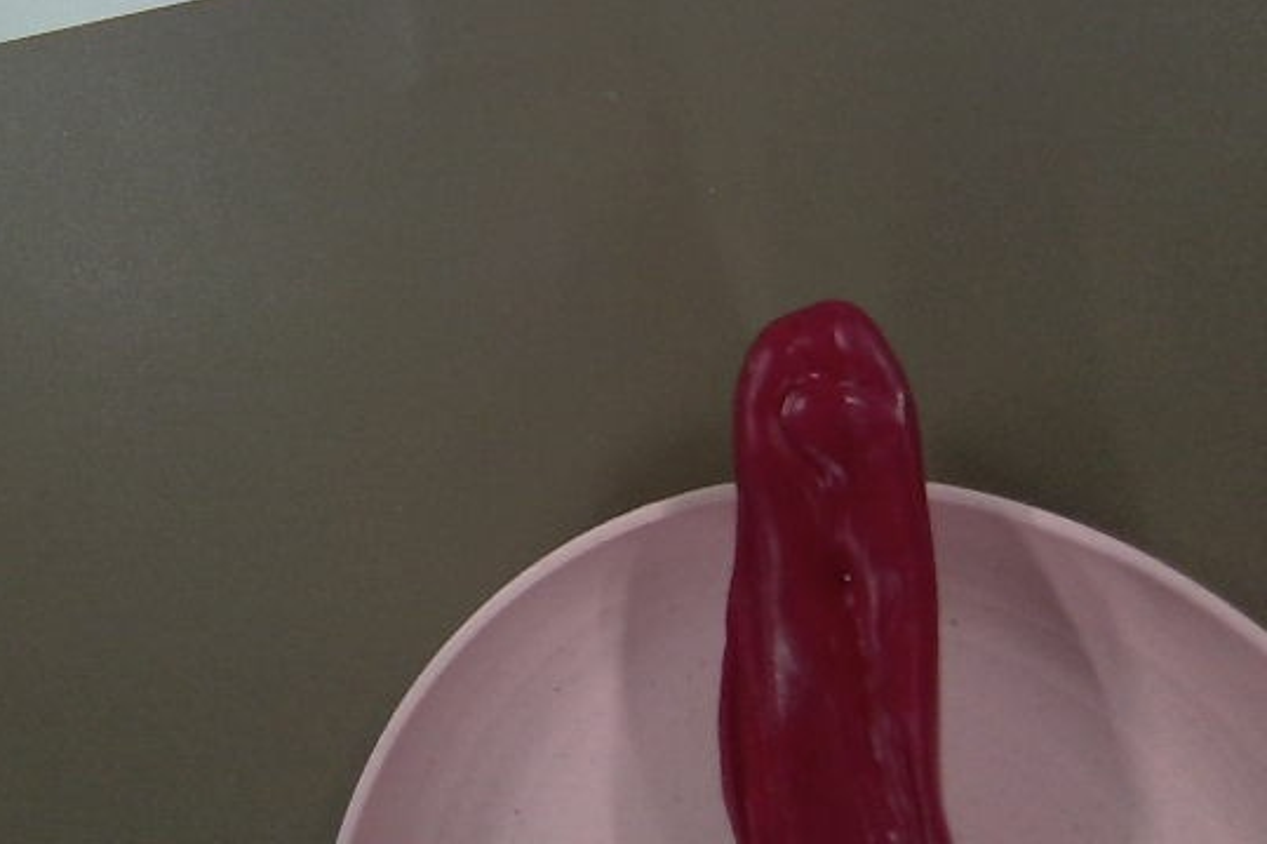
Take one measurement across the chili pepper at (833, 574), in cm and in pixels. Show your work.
Actual size ~ 3.2 cm
Opposite edges: (731, 581), (933, 569)
Apparent size = sqrt((933 - 731)**2 + (581 - 569)**2) = 202 px
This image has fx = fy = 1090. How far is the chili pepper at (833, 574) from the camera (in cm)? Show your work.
Distance from the camera = focal length * actual size / apparent size = 1090 * 3.2 / 202 = 17.3 cm
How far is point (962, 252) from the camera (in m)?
0.229
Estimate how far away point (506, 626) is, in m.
0.214
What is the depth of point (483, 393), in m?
0.252
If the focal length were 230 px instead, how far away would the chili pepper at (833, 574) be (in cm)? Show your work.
Distance from the camera = focal length * actual size / apparent size = 230 * 3.2 / 202 = 3.6 cm
